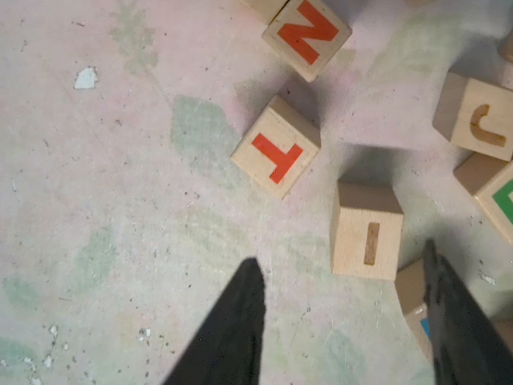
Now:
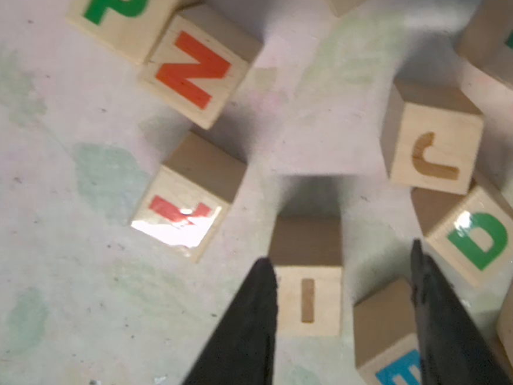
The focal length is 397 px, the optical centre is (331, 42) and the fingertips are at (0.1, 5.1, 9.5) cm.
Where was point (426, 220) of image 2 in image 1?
[474, 182]
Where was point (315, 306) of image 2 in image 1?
[377, 250]
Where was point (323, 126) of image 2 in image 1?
[387, 104]
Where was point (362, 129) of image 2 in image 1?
[419, 110]
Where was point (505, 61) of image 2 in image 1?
out of view
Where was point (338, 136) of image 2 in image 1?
[398, 113]
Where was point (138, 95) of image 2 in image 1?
[239, 59]
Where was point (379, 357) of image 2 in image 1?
[420, 311]
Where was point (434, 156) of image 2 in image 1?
[487, 124]
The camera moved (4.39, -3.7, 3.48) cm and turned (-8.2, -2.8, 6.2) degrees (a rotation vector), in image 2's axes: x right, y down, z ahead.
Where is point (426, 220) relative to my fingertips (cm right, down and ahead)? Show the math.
In image 1: (474, 182)
Lens distortion: small
Without the rotation = (474, 182) rotated by (8.2, 2.8, -6.2) degrees = (502, 106)
Disparity in y = 106 − 220 = -114 px
Pixels from centre = 106 − 42 = 64 px
Depth = (focal length × move down − pixels from centre × move ahead) ÷ disparity = (397 × (-3.7) − 64 × 3.48) ÷ (-114) = (-1468.9 − 222.72) ÷ (-114) = -1691.62 ÷ (-114) = 14.8 cm
Right of the camera ≈ 3.5 cm
Down from the camera ≈ 6.2 cm
From the fingertips = (right, down, depth) − fingertips = (3.5, 6.2, 14.8) − (0.1, 5.1, 9.5) = (3.4, 1.1, 5.3) cm
Between the fingers? no
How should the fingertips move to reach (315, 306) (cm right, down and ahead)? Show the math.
In image 1: (377, 250)
Lens distortion: small
Without the rotation = (377, 250) rotated by (8.2, 2.8, -6.2) degrees = (412, 177)
Disparity in y = 177 − 306 = -129 px
Pixels from centre = 177 − 42 = 135 px
Depth = (focal length × move down − pixels from centre × move ahead) ÷ disparity = (397 × (-3.7) − 135 × 3.48) ÷ (-129) = (-1468.9 − 469.8) ÷ (-129) = -1938.7 ÷ (-129) = 15.0 cm
Right of the camera ≈ -0.6 cm
Down from the camera ≈ 9.3 cm
From the fingertips = (right, down, depth) − fingertips = (-0.6, 9.3, 15.0) − (0.1, 5.1, 9.5) = (-0.7, 4.2, 5.5) cm
Between the fingers? no
